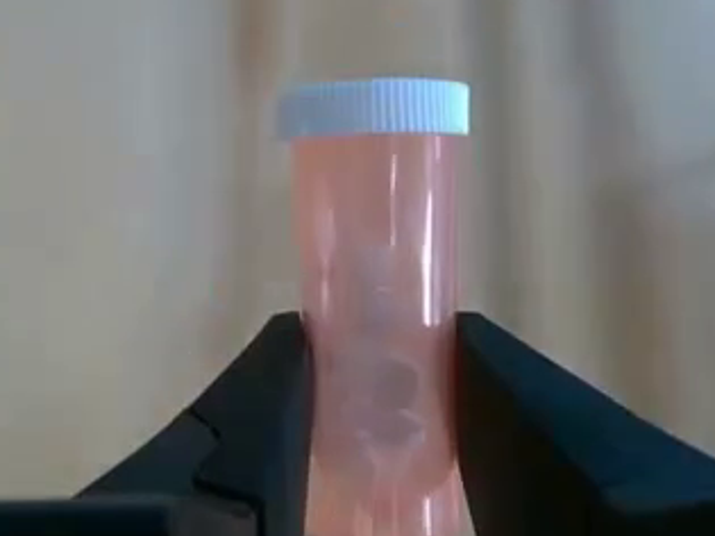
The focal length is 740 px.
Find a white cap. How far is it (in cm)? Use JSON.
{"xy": [371, 107], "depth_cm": 9.5}
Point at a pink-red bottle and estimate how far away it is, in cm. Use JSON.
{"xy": [373, 241], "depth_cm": 9.5}
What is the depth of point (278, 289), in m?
0.235
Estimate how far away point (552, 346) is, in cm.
26.8
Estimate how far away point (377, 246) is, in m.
0.095
